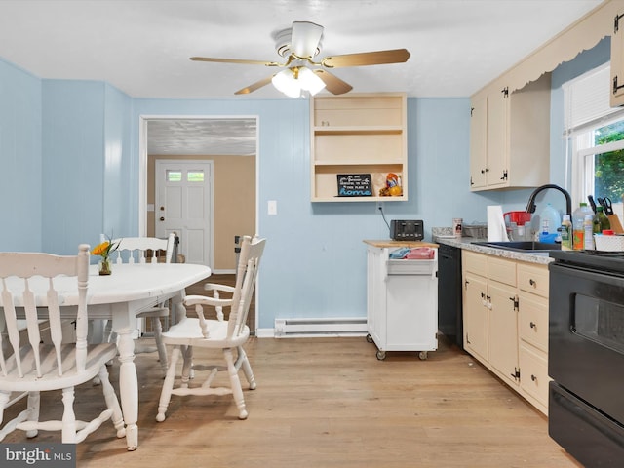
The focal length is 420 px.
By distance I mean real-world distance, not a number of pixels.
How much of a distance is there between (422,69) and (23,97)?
2.97m

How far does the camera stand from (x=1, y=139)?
288 centimetres

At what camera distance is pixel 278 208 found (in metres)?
3.78

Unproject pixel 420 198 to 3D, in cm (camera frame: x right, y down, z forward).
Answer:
(99, -32, 382)

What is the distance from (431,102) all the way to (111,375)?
133 inches

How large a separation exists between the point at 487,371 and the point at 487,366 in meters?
0.16

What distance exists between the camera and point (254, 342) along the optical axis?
359 centimetres

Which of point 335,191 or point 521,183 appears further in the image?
point 335,191

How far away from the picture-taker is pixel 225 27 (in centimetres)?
240

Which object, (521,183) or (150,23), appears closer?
(150,23)

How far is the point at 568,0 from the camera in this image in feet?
6.88

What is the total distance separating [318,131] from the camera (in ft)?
11.9

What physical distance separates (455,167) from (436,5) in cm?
188

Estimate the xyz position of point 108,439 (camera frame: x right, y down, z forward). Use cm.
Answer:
(-95, 96, 196)

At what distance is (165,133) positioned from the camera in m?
5.52

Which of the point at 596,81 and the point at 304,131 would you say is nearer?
the point at 596,81

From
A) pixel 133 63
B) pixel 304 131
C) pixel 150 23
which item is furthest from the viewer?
pixel 304 131

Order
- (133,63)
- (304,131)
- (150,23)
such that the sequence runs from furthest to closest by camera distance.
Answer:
(304,131)
(133,63)
(150,23)

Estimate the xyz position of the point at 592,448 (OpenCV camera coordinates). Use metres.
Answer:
(1.02, 0.78, 1.52)

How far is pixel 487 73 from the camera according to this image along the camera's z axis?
317 centimetres

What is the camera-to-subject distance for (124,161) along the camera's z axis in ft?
12.0

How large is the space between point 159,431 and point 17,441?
2.04 ft

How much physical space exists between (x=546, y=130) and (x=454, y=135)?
2.81 ft
